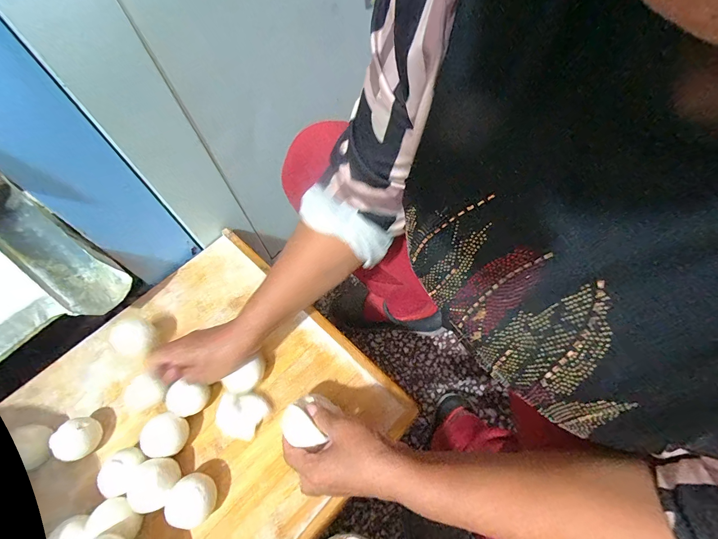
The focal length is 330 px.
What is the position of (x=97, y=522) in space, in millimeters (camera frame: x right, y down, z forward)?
(-272, 264, 339)

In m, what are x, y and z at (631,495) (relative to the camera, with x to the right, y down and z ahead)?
(0.176, 0.146, 0.209)

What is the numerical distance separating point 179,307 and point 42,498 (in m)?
0.265

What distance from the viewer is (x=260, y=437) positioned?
396 mm

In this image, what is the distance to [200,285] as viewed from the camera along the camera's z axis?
0.522 m

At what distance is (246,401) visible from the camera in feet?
1.320

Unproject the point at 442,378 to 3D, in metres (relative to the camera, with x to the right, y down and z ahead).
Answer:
(0.166, 0.217, 0.643)

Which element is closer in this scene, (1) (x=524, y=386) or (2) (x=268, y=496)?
(1) (x=524, y=386)

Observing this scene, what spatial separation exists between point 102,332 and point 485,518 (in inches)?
21.75

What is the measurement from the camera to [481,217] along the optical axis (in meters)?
0.221

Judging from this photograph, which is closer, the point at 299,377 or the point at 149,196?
the point at 299,377

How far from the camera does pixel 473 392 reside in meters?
0.625

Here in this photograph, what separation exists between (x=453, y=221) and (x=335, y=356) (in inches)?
10.90

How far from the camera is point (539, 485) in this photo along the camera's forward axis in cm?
23.5

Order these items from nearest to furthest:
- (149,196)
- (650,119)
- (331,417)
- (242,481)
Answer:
(650,119) < (331,417) < (242,481) < (149,196)

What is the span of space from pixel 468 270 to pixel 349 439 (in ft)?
0.618

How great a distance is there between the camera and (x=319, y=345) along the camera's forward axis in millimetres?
449

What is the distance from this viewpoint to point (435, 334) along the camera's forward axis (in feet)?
2.246

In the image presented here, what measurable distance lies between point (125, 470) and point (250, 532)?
153 mm

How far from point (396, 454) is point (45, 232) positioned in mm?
565

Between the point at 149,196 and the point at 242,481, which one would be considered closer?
the point at 242,481

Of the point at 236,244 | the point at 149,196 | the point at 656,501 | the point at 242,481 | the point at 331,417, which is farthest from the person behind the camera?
the point at 236,244

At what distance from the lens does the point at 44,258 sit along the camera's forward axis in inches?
17.90
